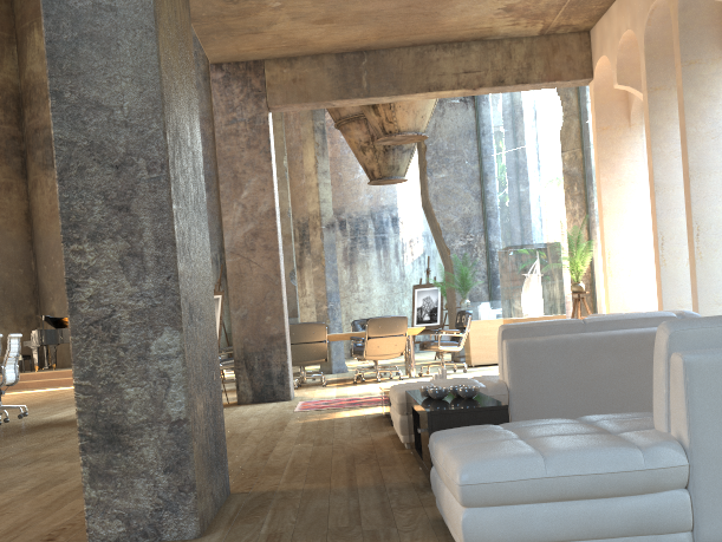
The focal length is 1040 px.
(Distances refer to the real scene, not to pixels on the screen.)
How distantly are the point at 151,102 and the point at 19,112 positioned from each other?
24.5 meters

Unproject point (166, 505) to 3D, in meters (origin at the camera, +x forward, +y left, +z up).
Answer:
(3.97, 0.76, -0.92)

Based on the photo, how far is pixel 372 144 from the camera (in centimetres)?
2081

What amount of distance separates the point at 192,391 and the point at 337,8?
6.86m

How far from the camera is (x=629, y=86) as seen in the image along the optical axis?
1099 cm

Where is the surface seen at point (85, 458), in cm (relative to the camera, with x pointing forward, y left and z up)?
(398, 108, -73)

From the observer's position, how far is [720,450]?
121 inches

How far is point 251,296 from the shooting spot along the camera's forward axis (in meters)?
11.7

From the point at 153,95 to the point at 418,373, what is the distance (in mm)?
11022

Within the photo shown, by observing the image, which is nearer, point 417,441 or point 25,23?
point 417,441

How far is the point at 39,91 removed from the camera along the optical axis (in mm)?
25877

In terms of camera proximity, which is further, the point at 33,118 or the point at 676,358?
the point at 33,118

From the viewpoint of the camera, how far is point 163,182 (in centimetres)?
404

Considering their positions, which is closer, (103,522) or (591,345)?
(103,522)

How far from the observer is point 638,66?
1099 centimetres

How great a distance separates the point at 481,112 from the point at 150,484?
24.9m

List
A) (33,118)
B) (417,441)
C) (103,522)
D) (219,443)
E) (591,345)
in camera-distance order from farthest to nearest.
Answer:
1. (33,118)
2. (591,345)
3. (417,441)
4. (219,443)
5. (103,522)

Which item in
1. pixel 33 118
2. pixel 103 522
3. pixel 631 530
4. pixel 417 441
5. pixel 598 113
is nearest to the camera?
pixel 631 530

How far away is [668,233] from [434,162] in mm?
8682

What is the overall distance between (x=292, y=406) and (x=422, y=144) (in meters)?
8.95

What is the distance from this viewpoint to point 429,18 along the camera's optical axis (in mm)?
10861

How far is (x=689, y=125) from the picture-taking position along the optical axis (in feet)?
29.6

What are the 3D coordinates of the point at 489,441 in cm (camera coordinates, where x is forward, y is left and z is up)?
(341, -42, -56)
